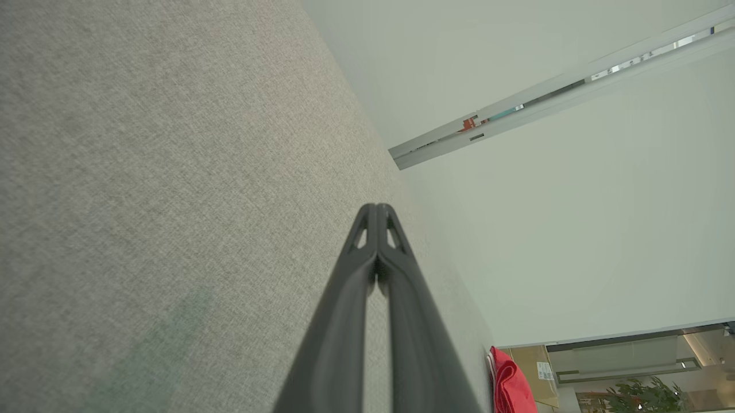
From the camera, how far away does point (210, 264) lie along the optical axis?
0.148 metres

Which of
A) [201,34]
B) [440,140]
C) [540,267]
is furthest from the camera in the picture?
[540,267]

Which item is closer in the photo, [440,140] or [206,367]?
[206,367]

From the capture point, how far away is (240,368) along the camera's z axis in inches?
5.75

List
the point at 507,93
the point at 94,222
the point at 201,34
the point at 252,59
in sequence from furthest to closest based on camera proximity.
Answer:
the point at 507,93
the point at 252,59
the point at 201,34
the point at 94,222

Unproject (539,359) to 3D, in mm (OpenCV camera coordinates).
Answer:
(796, 754, 1255)

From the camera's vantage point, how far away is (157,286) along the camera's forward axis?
0.412ft

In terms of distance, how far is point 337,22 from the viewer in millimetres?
619

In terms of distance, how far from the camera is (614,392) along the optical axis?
329.9cm

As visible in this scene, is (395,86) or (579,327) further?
(579,327)

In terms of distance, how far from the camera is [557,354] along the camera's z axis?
3904 mm

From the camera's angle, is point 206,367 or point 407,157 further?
point 407,157

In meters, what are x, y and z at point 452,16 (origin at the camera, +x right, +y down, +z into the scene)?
(0.178, -0.377, 0.571)

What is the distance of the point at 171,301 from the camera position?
12.8 cm

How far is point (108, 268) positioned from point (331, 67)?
31.7cm

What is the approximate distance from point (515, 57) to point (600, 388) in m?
4.806

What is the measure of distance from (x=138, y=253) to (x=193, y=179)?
0.047 metres

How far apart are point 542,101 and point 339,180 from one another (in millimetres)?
595

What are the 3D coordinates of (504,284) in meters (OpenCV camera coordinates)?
(0.489, 0.312, 0.987)

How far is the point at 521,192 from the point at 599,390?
446.4 cm

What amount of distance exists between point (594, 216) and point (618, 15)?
50.4cm

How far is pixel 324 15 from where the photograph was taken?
24.27 inches

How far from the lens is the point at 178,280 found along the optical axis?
134 mm
